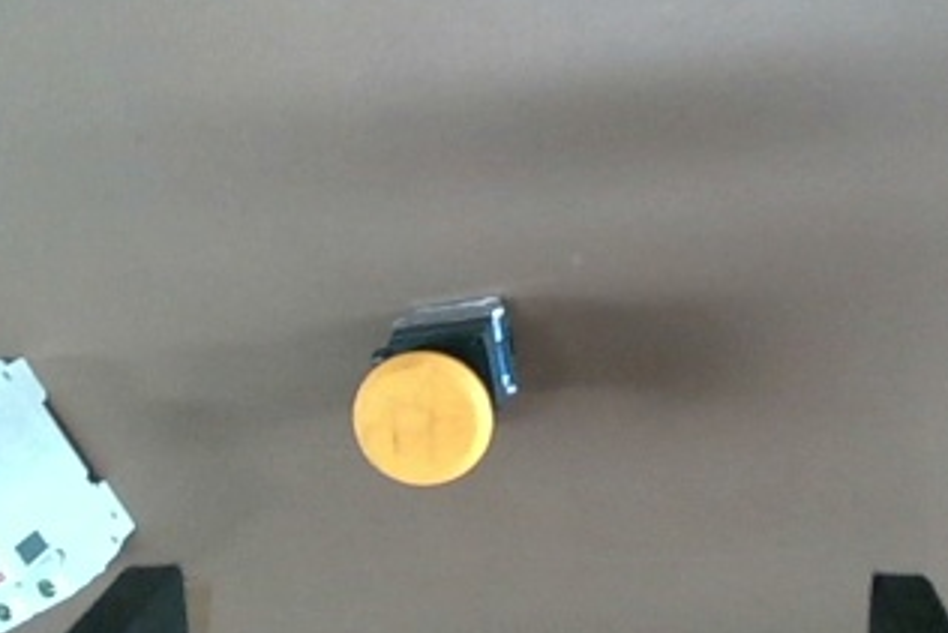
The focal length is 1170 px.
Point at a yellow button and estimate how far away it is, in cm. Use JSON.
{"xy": [424, 415], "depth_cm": 32.4}
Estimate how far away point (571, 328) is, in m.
0.398
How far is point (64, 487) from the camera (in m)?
0.394
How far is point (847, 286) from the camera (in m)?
0.393
